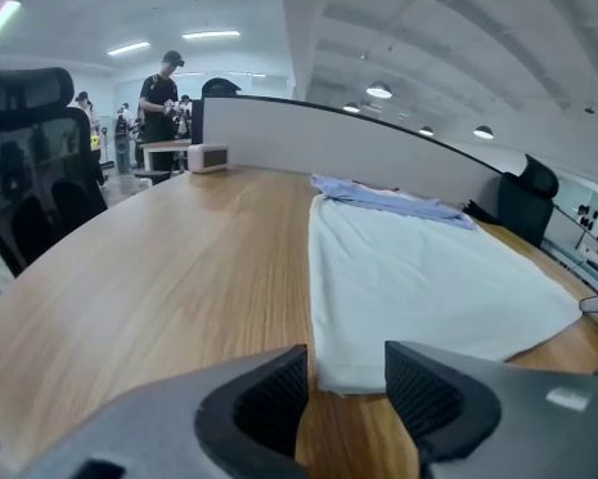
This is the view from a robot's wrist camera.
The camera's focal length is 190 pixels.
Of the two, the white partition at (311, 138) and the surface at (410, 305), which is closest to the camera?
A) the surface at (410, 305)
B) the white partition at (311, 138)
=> A
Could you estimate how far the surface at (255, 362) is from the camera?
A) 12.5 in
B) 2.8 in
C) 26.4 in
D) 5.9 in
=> B
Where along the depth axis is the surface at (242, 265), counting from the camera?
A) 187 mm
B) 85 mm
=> A
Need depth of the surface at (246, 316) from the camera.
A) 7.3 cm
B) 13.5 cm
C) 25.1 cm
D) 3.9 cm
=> B
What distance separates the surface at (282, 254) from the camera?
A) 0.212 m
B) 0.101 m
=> A
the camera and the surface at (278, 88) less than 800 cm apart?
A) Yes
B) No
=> A
